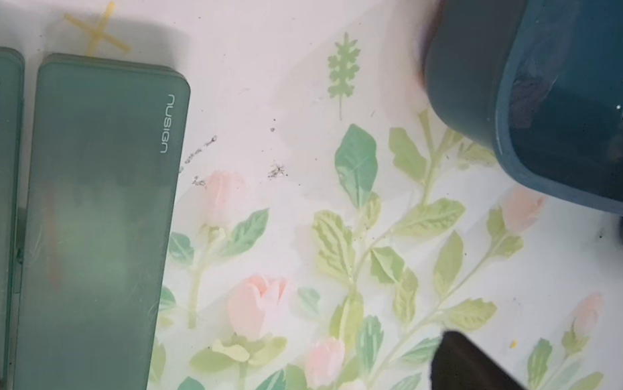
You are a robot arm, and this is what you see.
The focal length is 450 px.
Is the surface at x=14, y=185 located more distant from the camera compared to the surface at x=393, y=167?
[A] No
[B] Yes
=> [A]
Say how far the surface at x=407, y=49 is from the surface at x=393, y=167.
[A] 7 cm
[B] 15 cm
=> [A]
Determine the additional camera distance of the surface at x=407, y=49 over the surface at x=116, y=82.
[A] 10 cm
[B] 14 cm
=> [A]
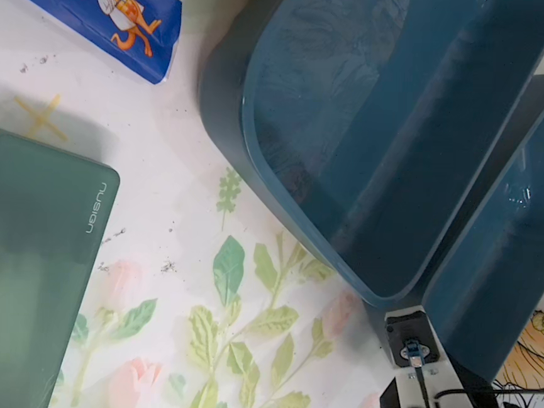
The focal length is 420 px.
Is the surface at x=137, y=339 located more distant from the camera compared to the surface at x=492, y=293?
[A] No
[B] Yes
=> [A]
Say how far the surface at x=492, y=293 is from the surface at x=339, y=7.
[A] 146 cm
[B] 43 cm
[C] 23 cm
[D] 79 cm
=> [B]
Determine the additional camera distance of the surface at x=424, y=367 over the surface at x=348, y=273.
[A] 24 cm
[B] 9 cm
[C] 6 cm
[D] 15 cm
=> [C]
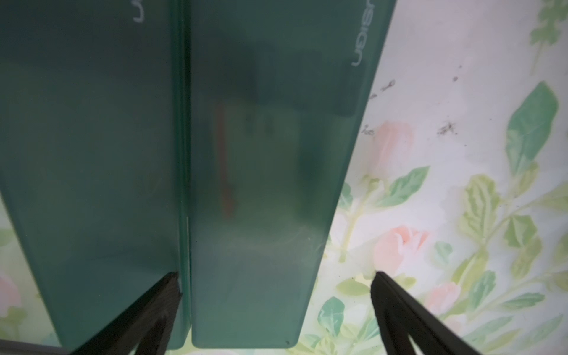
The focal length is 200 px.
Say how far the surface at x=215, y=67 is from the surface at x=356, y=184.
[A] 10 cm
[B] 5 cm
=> [A]
